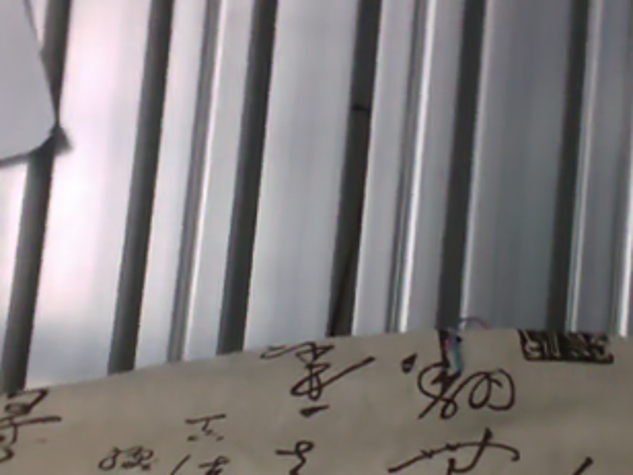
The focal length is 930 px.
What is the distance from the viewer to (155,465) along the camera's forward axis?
13.17 inches

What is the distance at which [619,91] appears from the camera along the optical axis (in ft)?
1.137

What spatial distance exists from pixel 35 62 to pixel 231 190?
9.0cm

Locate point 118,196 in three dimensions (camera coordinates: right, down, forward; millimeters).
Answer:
(-75, -16, 353)

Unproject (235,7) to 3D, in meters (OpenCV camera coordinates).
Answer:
(-0.031, -0.088, 0.359)

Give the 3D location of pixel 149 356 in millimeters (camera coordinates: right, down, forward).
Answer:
(-63, 45, 346)

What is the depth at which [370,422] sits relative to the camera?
0.326 m

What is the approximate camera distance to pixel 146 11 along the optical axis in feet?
1.183

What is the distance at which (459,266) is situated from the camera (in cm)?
34.3

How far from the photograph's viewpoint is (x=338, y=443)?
1.085ft

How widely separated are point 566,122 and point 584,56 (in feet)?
0.088

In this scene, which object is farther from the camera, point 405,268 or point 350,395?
point 405,268

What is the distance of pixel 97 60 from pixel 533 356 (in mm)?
198

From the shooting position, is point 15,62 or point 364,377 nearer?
point 364,377

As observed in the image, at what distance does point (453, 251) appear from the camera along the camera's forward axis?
13.52 inches

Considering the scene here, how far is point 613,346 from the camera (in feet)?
1.074

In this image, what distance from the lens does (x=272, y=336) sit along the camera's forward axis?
0.344 metres

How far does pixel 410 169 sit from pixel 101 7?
135mm

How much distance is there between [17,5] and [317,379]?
18.5 cm

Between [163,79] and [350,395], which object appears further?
[163,79]

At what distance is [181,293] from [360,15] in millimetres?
125
